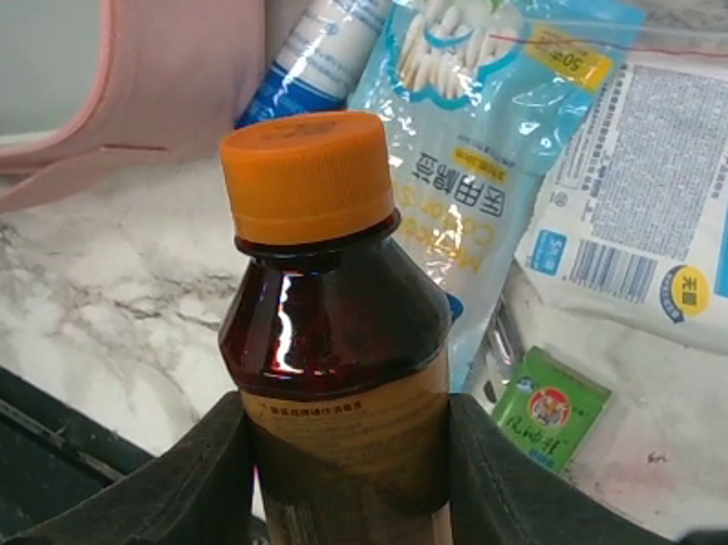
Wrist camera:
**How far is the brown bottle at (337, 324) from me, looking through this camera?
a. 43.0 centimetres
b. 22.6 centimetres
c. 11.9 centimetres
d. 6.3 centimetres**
c

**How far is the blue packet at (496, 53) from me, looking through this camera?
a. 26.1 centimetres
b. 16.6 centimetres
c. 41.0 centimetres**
a

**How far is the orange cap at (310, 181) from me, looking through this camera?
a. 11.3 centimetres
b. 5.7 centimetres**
a

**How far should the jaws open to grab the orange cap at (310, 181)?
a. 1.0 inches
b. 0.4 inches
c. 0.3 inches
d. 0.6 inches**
a

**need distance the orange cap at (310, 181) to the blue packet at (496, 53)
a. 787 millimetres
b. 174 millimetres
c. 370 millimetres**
b

